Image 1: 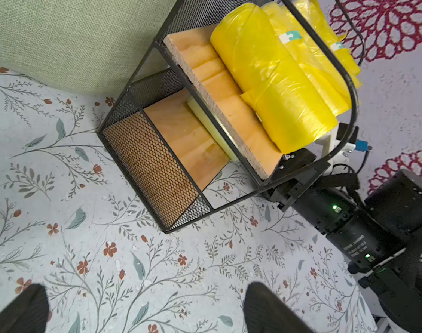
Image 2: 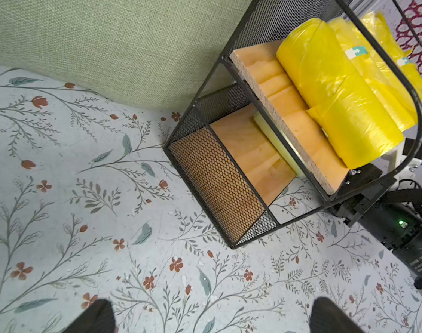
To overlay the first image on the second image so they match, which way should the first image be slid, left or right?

Right

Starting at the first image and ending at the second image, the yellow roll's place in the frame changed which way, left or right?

Right

